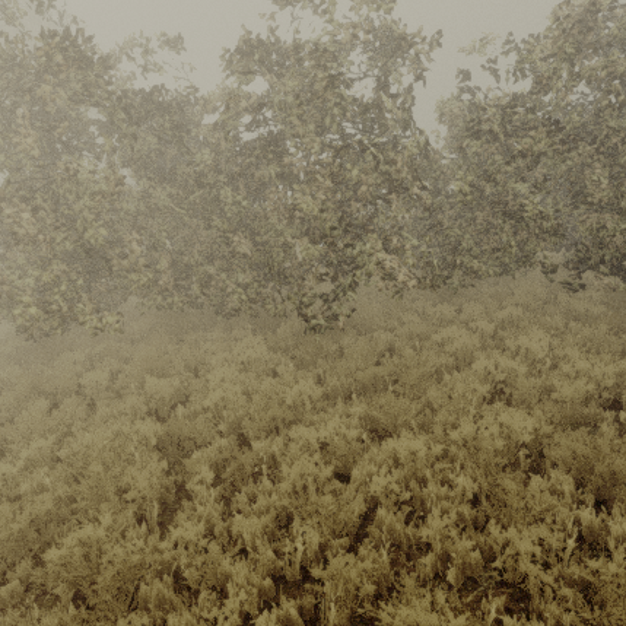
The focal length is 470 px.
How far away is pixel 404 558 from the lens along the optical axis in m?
4.90

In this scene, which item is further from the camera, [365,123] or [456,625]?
[365,123]

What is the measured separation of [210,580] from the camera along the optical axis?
4.92m

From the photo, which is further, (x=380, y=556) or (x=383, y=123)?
(x=383, y=123)

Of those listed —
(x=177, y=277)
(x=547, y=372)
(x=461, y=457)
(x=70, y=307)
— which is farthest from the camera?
(x=177, y=277)

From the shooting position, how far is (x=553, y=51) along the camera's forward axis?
285 inches

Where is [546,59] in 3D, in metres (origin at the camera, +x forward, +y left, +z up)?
(8.18, -4.26, 4.65)

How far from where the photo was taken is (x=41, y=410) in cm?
797

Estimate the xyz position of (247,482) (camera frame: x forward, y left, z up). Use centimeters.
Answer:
(632, 86, -219)

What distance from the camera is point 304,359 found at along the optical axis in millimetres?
8937

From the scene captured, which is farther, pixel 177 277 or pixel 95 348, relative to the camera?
pixel 177 277

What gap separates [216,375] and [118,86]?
732 cm

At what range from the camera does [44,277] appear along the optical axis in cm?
827

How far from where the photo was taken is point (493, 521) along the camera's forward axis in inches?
190

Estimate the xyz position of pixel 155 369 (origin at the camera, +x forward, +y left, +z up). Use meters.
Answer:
(8.64, 2.89, -1.00)

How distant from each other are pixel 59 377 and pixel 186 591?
5.98 metres

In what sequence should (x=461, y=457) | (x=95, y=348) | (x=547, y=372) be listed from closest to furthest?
(x=461, y=457) → (x=547, y=372) → (x=95, y=348)

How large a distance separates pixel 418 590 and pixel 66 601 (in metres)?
3.29

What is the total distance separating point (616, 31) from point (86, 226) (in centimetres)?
949

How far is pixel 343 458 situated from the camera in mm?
6117

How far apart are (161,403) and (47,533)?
259 cm

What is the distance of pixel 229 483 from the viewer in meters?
6.02

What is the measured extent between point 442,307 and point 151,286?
623 centimetres
